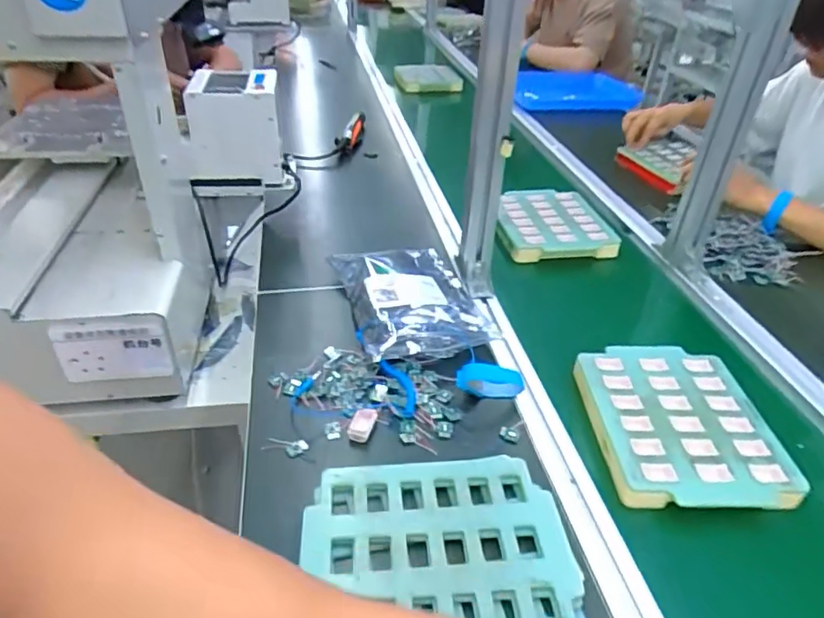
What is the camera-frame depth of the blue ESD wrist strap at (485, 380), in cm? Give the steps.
Edges: (455, 376), (524, 387)
Actual size parallel to the image plane ≈ 7.8 cm
Size in pixels = √((524 − 455)² + (387 − 376)²) = 70 px
Focal length ≈ 570 px
Depth = focal length × actual size ÷ size in pixels = 570 × 7.8 ÷ 70 = 63.5 cm
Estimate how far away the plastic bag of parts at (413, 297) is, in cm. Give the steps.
Edges: (329, 259), (498, 336)
Actual size parallel to the image plane ≈ 25.6 cm
Size in pixels = √((498 − 329)² + (336 − 259)²) = 186 px
Depth = focal length × actual size ÷ size in pixels = 570 × 25.6 ÷ 186 = 78.5 cm
